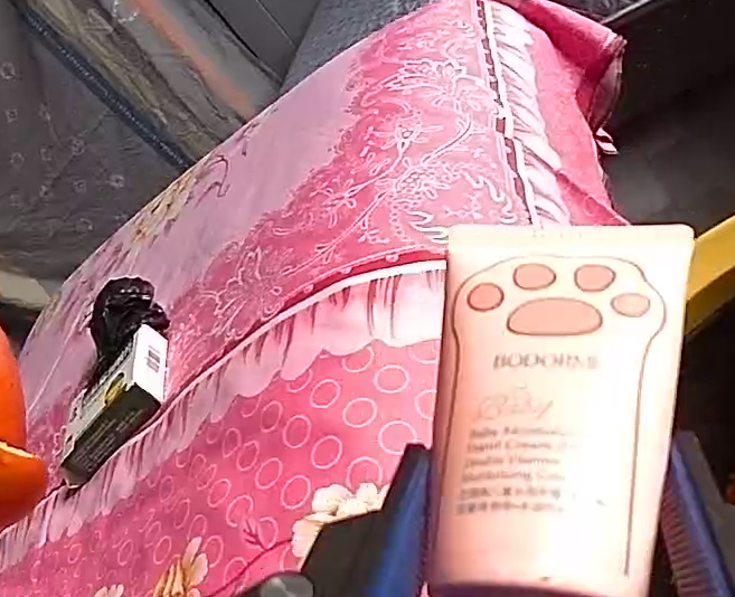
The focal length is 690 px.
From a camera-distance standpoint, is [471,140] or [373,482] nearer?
[373,482]

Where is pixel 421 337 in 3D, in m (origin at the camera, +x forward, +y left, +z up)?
(0.295, -0.023, -0.017)

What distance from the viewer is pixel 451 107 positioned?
1.431 feet

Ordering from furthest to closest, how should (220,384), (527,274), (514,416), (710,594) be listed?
(220,384)
(527,274)
(514,416)
(710,594)

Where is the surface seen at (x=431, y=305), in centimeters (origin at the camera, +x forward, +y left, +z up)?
(30.8, -2.9, -0.3)

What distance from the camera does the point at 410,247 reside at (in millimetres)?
338

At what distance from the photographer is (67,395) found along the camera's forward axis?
576 millimetres

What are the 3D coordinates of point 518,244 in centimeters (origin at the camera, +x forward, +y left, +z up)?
(13.7, -3.1, 1.1)

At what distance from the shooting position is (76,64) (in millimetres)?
1542

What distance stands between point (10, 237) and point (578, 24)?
1779 mm

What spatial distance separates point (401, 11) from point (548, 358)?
1089 mm

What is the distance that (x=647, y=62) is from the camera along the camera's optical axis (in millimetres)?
1052

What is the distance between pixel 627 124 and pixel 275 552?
44.58 inches

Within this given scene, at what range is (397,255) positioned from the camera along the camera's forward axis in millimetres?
336

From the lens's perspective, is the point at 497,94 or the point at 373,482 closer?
the point at 373,482

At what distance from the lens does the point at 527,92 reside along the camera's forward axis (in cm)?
50.1

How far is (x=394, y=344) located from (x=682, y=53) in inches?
39.38

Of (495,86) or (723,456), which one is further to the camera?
(495,86)

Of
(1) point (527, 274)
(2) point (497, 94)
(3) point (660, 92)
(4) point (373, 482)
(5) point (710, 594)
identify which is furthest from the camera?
(3) point (660, 92)

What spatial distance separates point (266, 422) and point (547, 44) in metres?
0.485

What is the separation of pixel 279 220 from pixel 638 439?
0.355 meters

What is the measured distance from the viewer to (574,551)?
0.092 meters

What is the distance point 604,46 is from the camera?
2.021 ft
